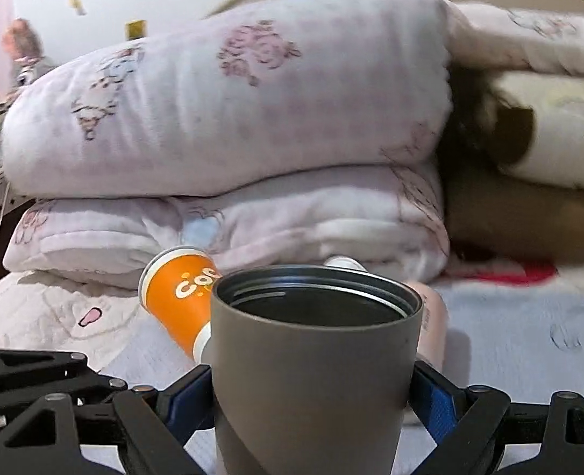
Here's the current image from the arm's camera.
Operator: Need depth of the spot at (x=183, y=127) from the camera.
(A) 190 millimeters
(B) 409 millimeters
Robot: (B)
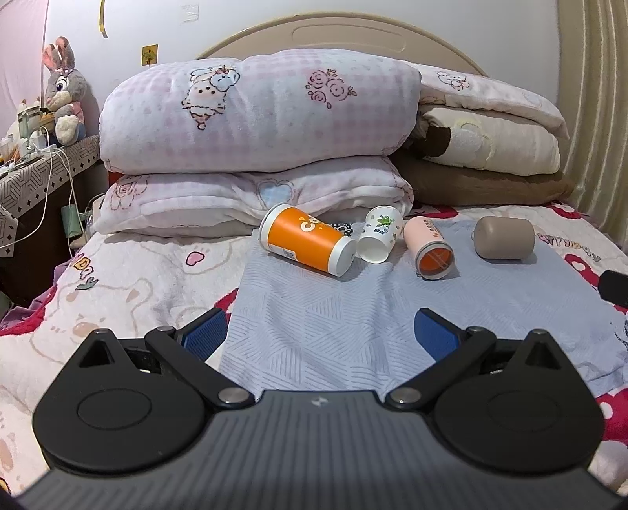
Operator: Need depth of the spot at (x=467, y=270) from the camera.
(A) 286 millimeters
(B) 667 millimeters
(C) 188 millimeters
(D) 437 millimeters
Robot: (D)
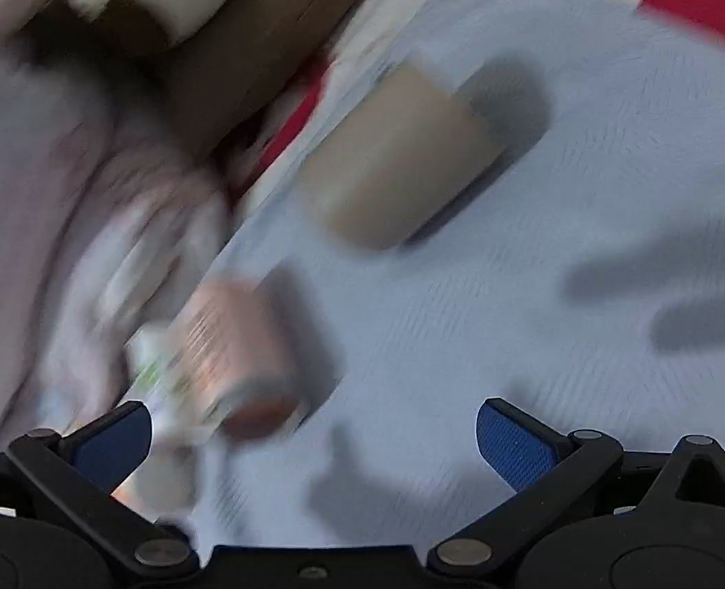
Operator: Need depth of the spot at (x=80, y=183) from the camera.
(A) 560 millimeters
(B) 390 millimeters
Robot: (B)
